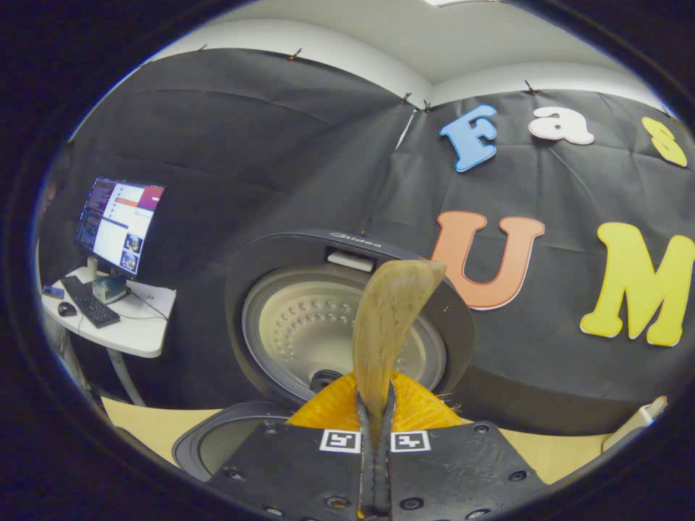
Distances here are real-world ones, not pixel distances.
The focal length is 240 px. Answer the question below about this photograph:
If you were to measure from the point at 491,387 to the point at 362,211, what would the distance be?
0.85m

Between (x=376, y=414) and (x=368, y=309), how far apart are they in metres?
0.06

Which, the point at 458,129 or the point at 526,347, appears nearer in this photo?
the point at 526,347

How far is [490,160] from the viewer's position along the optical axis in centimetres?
66.2

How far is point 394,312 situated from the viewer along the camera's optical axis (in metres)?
0.09

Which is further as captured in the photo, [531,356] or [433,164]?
[433,164]

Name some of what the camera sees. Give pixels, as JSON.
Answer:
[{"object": "lid", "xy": [339, 333]}]

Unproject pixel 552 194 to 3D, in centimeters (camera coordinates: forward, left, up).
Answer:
(46.4, -56.4, 23.6)

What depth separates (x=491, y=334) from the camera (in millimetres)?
509

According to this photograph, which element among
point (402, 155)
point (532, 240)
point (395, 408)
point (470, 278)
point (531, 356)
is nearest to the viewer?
point (395, 408)

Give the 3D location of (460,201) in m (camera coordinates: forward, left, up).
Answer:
(0.720, -0.371, 0.235)

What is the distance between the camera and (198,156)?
71.4 cm

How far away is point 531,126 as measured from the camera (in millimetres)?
534

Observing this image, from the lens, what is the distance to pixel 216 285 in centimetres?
85.5

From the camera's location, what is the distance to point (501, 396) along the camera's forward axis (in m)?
0.42

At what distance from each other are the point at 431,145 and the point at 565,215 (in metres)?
0.68

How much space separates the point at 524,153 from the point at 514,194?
19.9 centimetres

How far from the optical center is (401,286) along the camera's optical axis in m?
0.09
